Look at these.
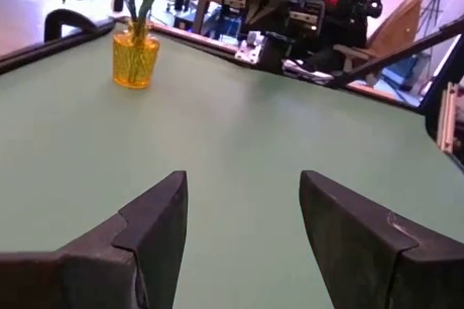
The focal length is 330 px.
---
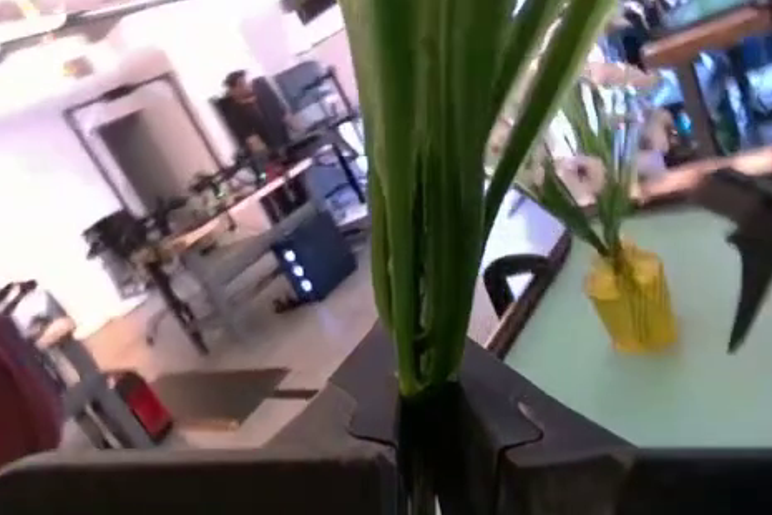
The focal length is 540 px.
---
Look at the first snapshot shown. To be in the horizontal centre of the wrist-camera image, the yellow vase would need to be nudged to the right.
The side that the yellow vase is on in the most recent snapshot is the right.
